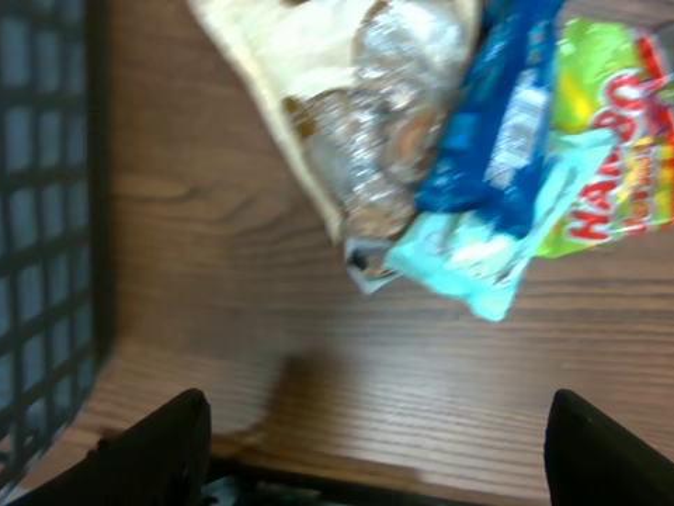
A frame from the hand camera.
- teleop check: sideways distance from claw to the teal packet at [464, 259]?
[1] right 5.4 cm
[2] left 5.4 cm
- 1
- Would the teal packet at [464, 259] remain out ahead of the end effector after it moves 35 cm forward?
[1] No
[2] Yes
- 1
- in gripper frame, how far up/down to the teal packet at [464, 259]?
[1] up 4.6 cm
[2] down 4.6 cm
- 2
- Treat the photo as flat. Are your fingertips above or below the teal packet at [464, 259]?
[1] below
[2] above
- 1
